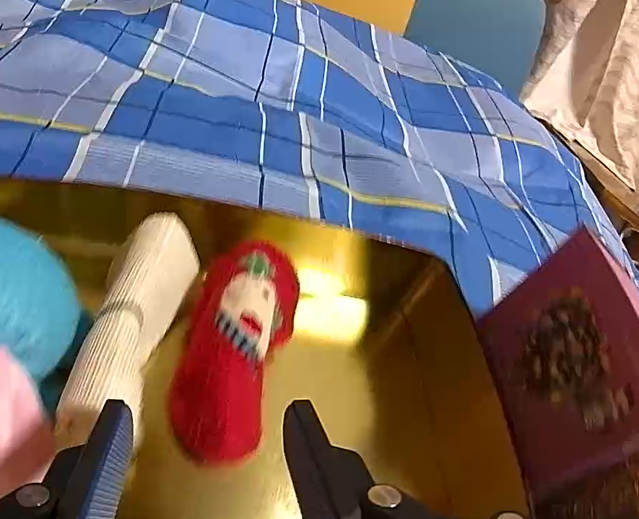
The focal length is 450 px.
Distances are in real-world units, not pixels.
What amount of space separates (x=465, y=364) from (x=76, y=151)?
28.5 cm

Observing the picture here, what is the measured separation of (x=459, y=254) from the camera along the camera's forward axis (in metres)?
0.367

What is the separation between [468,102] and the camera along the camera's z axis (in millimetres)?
721

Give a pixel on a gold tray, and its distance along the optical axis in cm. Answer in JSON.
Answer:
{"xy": [390, 367], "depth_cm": 25.4}

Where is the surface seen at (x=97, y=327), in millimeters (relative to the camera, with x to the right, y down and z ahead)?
(-80, 24, 145)

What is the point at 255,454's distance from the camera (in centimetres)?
18.3

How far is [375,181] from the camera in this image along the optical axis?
39.2 centimetres

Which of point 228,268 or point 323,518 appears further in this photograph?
point 228,268

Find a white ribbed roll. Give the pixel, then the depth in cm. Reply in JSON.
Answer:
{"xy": [138, 316], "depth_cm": 15.4}

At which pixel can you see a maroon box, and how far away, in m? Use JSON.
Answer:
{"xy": [578, 367], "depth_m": 0.174}

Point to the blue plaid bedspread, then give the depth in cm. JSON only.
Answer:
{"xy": [145, 92], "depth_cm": 36.4}

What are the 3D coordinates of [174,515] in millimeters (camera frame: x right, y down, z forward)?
(-53, 102, 149)

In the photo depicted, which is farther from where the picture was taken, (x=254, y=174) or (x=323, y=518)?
(x=254, y=174)

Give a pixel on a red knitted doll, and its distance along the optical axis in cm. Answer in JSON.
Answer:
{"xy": [239, 352], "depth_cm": 17.0}

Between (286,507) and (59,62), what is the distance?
0.427 metres

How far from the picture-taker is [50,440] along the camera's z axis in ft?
0.412

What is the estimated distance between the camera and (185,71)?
1.458ft

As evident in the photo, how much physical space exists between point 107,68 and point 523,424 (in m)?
0.452

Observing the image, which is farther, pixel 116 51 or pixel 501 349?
pixel 116 51

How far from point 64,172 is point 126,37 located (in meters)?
0.258

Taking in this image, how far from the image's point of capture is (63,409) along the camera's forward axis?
127 millimetres

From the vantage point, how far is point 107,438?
0.284 feet
